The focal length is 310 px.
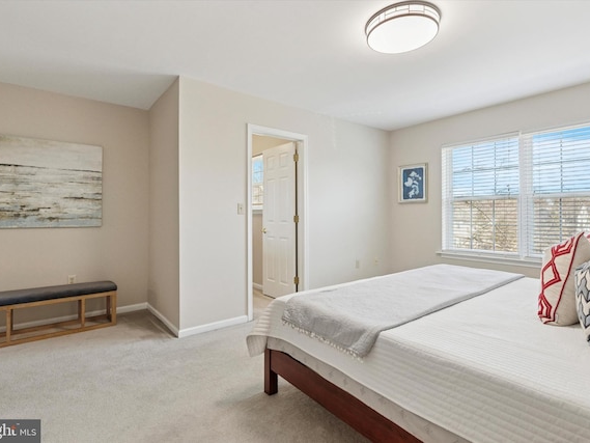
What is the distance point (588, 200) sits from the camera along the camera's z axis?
3.08m

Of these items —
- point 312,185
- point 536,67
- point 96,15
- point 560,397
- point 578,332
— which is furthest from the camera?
point 312,185

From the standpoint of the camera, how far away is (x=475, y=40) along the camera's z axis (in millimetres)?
2318

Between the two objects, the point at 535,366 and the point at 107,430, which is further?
the point at 107,430

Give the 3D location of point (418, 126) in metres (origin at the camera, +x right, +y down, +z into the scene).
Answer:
(1.79, -1.38, 4.49)

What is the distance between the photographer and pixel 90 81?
3.09 metres

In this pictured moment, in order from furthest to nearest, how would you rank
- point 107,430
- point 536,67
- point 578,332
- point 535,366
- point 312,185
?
point 312,185, point 536,67, point 107,430, point 578,332, point 535,366

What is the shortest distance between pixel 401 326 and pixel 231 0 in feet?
6.82

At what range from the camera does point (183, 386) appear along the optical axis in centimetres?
209

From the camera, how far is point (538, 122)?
335cm

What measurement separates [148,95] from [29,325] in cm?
268

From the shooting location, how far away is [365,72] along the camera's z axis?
2.86m

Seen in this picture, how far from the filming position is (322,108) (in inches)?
151

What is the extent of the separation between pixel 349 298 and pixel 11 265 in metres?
3.40

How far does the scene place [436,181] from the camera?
14.0 ft

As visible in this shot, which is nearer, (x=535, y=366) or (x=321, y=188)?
(x=535, y=366)

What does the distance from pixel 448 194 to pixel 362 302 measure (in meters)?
3.12

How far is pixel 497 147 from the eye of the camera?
3.73 metres

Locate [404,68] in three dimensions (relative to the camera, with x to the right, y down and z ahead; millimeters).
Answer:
(993, -1373, 2798)

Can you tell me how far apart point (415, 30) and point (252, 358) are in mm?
2623

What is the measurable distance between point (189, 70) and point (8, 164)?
2038 mm

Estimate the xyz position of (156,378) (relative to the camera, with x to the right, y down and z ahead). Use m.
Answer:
(-0.97, 1.10, 2.21)

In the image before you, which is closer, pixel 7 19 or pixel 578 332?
pixel 578 332
